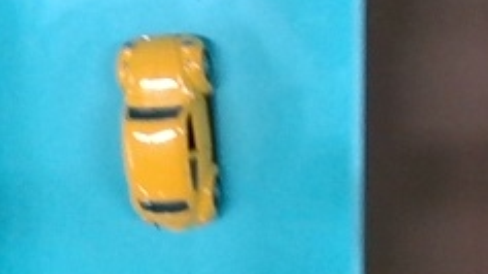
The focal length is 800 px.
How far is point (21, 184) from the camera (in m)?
0.455
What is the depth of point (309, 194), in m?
0.437
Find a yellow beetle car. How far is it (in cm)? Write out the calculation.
Pixel: (163, 81)
Edge pixels: (160, 35), (175, 230)
Span in the image = √((175 − 160)² + (230 − 35)²) = 196 px
Real span ≈ 10.4 cm
Distance = focal length × real span / span in the image = 800 × 10.4 / 196 = 42.4 cm
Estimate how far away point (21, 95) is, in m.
0.445
